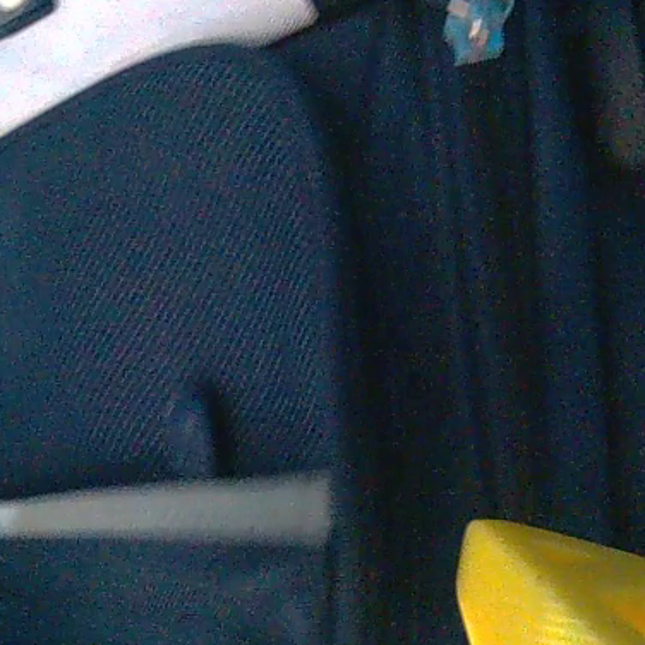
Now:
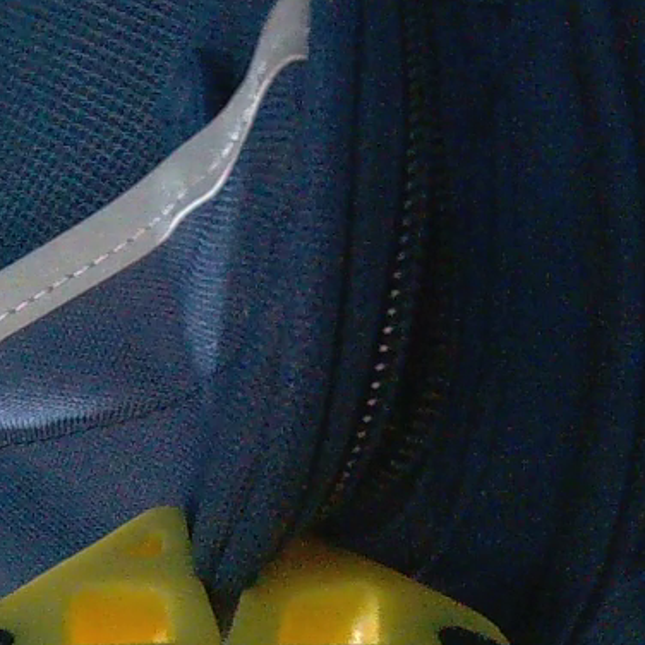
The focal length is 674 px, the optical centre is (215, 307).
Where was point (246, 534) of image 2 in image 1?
on the gripper
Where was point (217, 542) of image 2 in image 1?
on the gripper
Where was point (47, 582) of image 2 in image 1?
on the gripper
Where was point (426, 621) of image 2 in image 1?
on the gripper
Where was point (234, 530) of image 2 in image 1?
on the gripper
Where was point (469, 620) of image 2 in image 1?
on the gripper
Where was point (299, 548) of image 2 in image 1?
on the gripper
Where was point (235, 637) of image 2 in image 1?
on the gripper
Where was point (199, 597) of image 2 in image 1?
on the gripper
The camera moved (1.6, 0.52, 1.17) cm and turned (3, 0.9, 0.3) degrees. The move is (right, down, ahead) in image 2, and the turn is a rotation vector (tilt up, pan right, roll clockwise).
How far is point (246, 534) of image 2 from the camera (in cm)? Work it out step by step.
Match in image 1: it moves with the camera, so can't triangulate
Estimated depth ≈ 7.6 cm
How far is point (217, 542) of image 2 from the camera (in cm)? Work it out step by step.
Match in image 1: it moves with the camera, so can't triangulate
Estimated depth ≈ 8.1 cm
